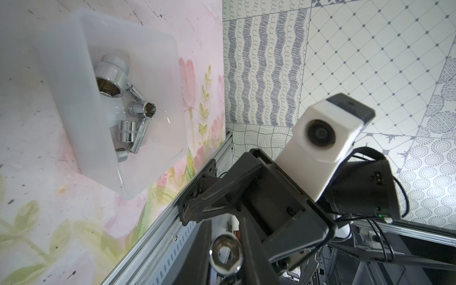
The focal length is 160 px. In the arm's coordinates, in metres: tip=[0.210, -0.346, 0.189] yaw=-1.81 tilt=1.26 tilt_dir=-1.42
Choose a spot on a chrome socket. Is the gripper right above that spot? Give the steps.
Chrome socket: pixel (226, 254)
Spot straight below the gripper: (51, 189)
Gap right in the image ≈ -0.025 m, after correcting for the viewing angle (in raw pixels, the point is right of the landing spot)
Gap up in the image ≈ 0.007 m, after correcting for the viewing angle (in raw pixels, the point is below the landing spot)
Image right, in the arm's axes = (cos(yaw), sin(yaw)) = (cos(-1.81), sin(-1.81)) = (-0.237, -0.972)
Image up, in the arm's axes = (-sin(yaw), cos(yaw)) = (0.972, -0.237)
Move = gap right · image right + gap up · image up = -0.025 · (-0.237, -0.972) + 0.007 · (0.972, -0.237) = (0.013, 0.023) m
New position = tip + move = (0.210, -0.346) + (0.013, 0.023) = (0.223, -0.323) m
Distance to move = √(0.013² + 0.023²) = 0.026 m
Lined up (within 0.02 m)? 0.026 ≥ 0.02, so no
